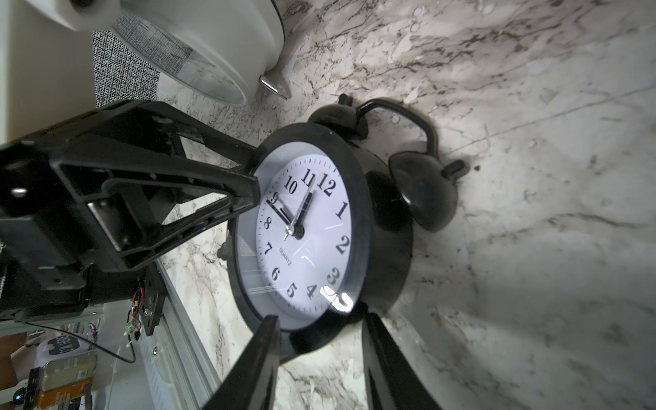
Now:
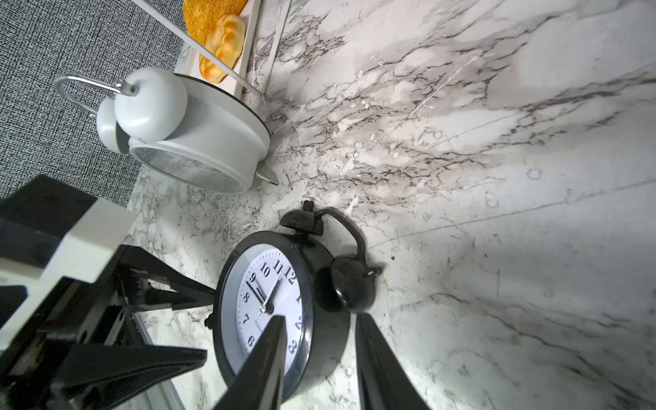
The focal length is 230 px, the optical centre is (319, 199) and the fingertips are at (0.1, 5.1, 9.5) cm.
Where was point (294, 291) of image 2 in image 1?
[333, 204]
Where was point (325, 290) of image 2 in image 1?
[377, 202]
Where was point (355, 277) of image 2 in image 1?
[428, 179]
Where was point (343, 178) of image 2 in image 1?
[393, 67]
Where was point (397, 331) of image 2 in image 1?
[481, 273]
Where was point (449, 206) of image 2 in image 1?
[601, 68]
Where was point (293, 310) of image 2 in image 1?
[332, 230]
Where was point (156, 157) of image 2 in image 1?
[142, 39]
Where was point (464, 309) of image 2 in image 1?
[623, 237]
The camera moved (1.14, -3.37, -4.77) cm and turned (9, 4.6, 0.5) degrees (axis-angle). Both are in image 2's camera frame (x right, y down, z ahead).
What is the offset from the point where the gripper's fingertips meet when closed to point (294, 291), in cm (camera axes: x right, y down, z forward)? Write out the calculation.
In image 1: (333, 204)
Lens distortion: small, but non-square pixels can throw off triangulation
Estimated depth ≈ 15.7 cm
Right of the camera ≈ -1.8 cm
Down from the camera ≈ 5.9 cm
Offset = (right, down, depth) − fingertips = (-1.8, 5.9, 15.7) − (0.1, 5.1, 9.5) = (-1.9, 0.8, 6.2) cm
Is that point where the fingertips would close? no
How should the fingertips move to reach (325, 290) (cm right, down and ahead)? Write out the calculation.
In image 1: (377, 202)
Lens distortion: small, but non-square pixels can throw off triangulation
Estimated depth ≈ 14.6 cm
Right of the camera ≈ 0.3 cm
Down from the camera ≈ 5.5 cm
Offset = (right, down, depth) − fingertips = (0.3, 5.5, 14.6) − (0.1, 5.1, 9.5) = (0.2, 0.4, 5.1) cm
Is that point where the fingertips would close? no
